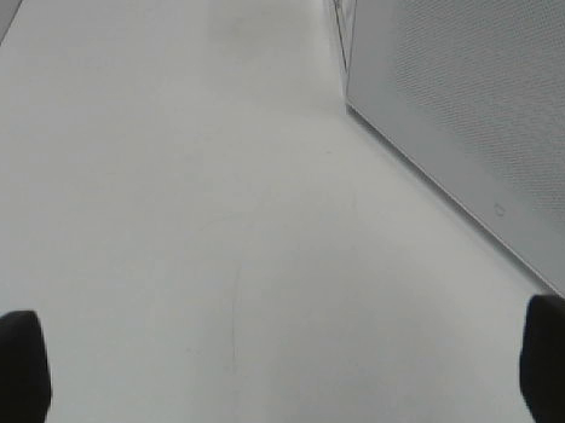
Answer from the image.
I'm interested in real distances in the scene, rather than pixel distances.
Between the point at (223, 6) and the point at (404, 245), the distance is 14 inches.
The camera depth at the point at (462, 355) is 15 inches.
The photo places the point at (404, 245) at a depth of 17 inches.
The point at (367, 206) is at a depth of 18 inches.
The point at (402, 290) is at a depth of 16 inches.
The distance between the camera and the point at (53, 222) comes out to 18 inches.
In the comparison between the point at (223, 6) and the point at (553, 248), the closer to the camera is the point at (553, 248).
